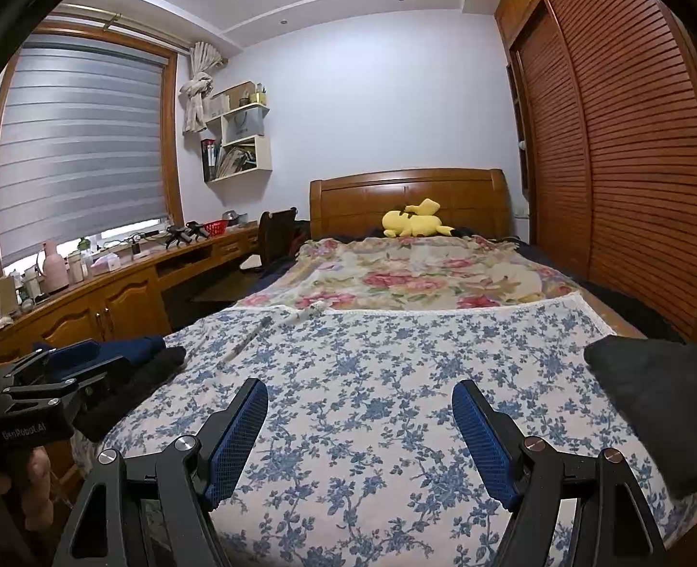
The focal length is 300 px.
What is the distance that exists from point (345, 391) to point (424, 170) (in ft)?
5.793

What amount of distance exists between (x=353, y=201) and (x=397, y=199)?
0.966 feet

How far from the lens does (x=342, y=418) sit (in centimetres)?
36.5

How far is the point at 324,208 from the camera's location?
6.777 ft

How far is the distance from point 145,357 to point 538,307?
0.914m

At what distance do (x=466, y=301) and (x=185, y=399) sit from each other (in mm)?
703

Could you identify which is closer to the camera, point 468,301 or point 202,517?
point 202,517

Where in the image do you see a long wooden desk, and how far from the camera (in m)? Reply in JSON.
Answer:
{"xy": [112, 294], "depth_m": 0.990}

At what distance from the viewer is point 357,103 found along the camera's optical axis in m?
1.899

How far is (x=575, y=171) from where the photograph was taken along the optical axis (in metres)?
0.939

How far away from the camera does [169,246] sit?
1628mm

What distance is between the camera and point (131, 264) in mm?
1157

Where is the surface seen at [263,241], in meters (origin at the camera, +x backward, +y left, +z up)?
(-1.521, 0.441, 0.223)

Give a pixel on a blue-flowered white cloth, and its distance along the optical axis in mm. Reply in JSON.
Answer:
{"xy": [386, 387], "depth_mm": 429}

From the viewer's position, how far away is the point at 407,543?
17.6 centimetres

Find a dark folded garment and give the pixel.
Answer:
[671,406]

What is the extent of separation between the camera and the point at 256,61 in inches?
77.34

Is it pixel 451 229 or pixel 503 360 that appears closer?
pixel 503 360

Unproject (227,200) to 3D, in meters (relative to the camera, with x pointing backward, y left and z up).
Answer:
(-2.344, 1.021, 0.711)

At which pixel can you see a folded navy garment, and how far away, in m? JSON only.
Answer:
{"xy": [135, 347], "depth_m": 0.540}

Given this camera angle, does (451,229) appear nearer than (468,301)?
No
